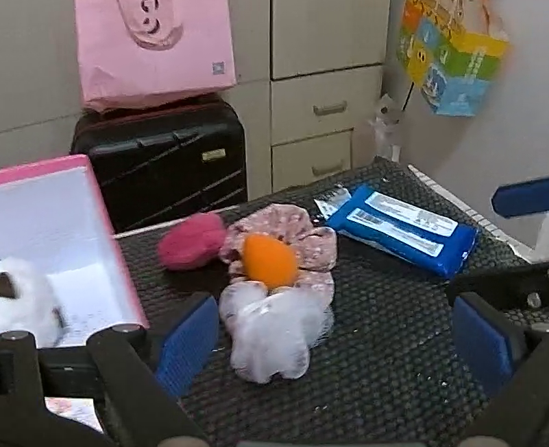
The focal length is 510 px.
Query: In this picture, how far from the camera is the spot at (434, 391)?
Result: From the lens, the spot at (434, 391) is about 33.4 centimeters away.
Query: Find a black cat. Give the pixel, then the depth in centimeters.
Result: I don't see any black cat in this image.
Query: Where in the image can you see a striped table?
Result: I can't see the striped table here.
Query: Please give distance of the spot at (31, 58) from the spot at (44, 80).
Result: Between the spot at (31, 58) and the spot at (44, 80), the distance is 6.0 centimeters.
